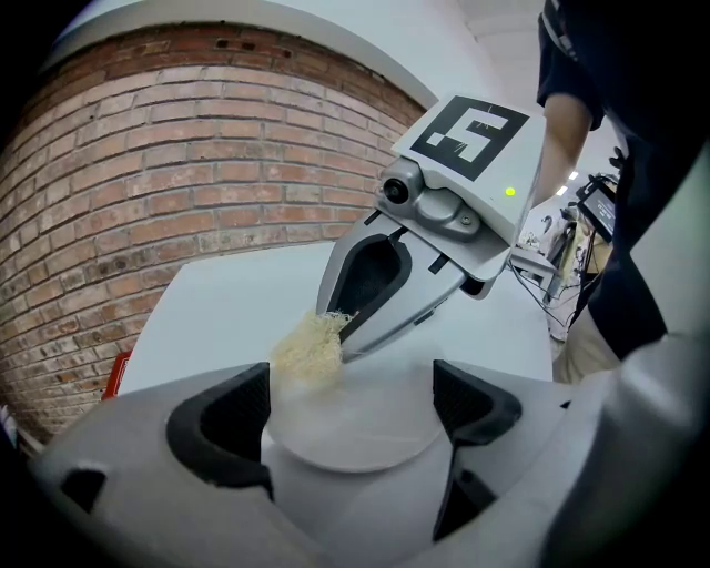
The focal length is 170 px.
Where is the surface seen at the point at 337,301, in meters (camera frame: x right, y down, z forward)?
(-0.013, 0.015, 0.133)

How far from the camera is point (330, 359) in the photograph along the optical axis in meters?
0.113

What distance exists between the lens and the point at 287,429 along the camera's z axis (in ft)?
0.254

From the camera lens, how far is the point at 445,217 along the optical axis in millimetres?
100

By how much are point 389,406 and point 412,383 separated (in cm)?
2.8

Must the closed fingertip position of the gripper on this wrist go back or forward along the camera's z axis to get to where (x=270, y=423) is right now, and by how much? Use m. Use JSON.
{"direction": "back", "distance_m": 0.031}

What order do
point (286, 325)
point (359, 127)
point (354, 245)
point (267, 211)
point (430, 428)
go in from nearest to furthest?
point (430, 428), point (354, 245), point (286, 325), point (267, 211), point (359, 127)

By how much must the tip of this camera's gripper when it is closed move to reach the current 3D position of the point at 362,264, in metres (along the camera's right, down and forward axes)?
(-0.001, -0.069, 0.030)

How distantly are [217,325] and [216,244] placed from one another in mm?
326

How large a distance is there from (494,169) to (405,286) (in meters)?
0.095

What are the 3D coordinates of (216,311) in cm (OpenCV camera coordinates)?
(-17.4, 3.6, 17.6)

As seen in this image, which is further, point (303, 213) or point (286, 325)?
point (303, 213)

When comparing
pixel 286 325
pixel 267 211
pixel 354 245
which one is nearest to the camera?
pixel 354 245

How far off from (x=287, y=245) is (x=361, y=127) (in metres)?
0.499

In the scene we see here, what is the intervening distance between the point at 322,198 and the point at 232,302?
1.411 ft

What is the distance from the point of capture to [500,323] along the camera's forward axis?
19.3cm

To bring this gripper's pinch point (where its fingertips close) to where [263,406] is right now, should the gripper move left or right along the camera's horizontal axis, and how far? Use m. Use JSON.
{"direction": "left", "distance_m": 0.045}

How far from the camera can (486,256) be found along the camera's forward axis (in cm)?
9.5

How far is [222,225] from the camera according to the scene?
1.159 feet

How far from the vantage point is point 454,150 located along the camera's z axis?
8.4 cm

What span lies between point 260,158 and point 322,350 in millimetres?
495

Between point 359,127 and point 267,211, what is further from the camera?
point 359,127

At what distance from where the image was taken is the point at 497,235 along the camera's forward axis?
0.306 ft

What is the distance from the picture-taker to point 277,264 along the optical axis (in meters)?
0.339

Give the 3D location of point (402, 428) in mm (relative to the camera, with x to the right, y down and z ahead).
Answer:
(30, 93, 84)

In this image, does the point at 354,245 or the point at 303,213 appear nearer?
the point at 354,245

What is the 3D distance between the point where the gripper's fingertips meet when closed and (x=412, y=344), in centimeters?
7.0
